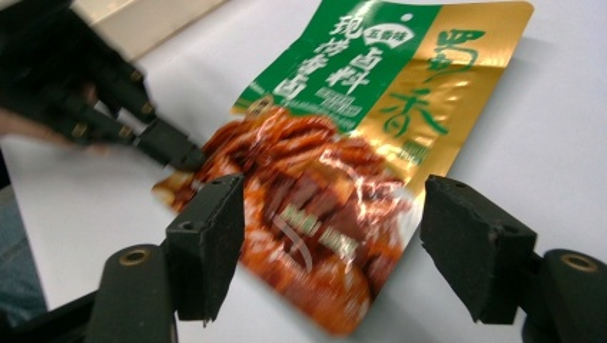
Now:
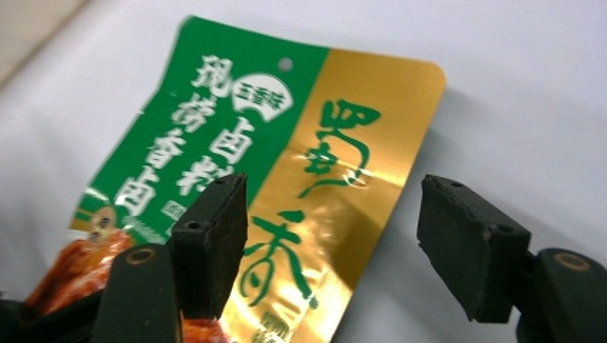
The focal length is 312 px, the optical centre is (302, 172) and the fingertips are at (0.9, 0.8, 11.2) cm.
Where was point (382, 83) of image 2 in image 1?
[485, 17]
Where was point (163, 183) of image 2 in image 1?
[313, 81]
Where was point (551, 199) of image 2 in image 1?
out of view
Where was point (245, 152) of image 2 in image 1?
[378, 63]
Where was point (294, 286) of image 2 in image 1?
[426, 125]
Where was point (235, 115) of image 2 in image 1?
[367, 46]
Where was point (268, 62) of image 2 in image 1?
[393, 16]
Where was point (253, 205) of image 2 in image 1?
[388, 88]
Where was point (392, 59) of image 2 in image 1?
[492, 3]
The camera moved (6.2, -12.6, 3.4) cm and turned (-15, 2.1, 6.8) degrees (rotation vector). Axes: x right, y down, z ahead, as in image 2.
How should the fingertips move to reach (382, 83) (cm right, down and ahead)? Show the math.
Match in image 1: (485, 17)
Lens distortion: small
Corrected for the turn = (485, 17) rotated by (15, -2.1, -6.8) degrees = (477, -124)
Disparity in y = -124 − 83 = -207 px
Pixels from centre = -124 − 172 = -296 px
Depth = (focal length × move down − pixels from centre × move ahead) / disparity = (312 × (-12.6) − (-296) × 3.4) / (-207) = (-3931.2 − (-1006.4)) / (-207) = -2924.8 / (-207) = 14.1 cm
Right of the camera = (x − centre x) × depth / focal length = (382 − 302) × 14.1 / 312 = 3.6 cm
Down from the camera = (y − centre y) × depth / focal length = (83 − 172) × 14.1 / 312 = -4.0 cm
Offset = (right, down, depth) − fingertips = (3.6, -4.0, 14.1) − (0.9, 0.8, 11.2) = (2.7, -4.8, 2.9) cm
Between the fingers? no
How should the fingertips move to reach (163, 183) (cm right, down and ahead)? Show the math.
Match in image 1: (313, 81)
Lens distortion: small
Corrected for the turn = (313, 81) rotated by (15, -2.1, -6.8) degrees = (285, -17)
Disparity in y = -17 − 183 = -200 px
Pixels from centre = -17 − 172 = -189 px
Depth = (focal length × move down − pixels from centre × move ahead) / disparity = (312 × (-12.6) − (-189) × 3.4) / (-200) = (-3931.2 − (-642.6)) / (-200) = -3288.6 / (-200) = 16.4 cm
Right of the camera = (x − centre x) × depth / focal length = (163 − 302) × 16.4 / 312 = -7.3 cm
Down from the camera = (y − centre y) × depth / focal length = (183 − 172) × 16.4 / 312 = 0.6 cm
Offset = (right, down, depth) − fingertips = (-7.3, 0.6, 16.4) − (0.9, 0.8, 11.2) = (-8.2, -0.2, 5.2) cm
Between the fingers? no
